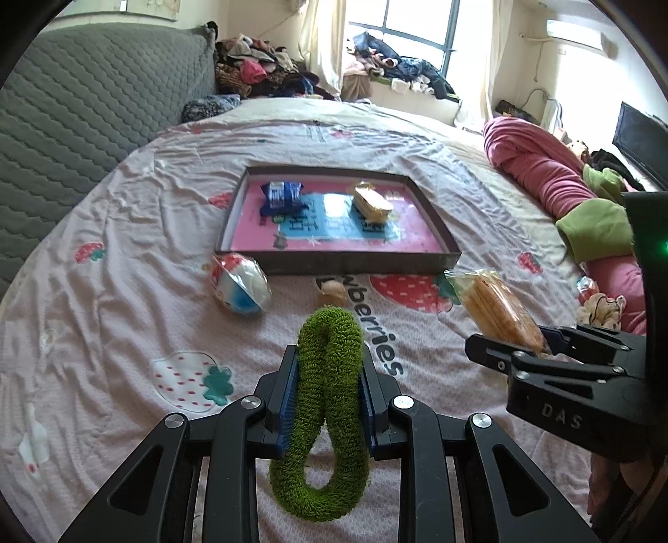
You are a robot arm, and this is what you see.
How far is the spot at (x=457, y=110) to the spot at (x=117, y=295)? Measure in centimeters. 333.1 cm
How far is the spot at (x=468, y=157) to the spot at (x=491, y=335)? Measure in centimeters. 90.4 cm
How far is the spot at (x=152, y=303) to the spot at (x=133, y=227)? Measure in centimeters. 18.3 cm
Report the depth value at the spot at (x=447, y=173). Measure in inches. 22.3 in
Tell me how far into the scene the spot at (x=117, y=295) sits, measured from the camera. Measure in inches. 8.7 in
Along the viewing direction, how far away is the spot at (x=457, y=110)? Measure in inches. 86.7 in
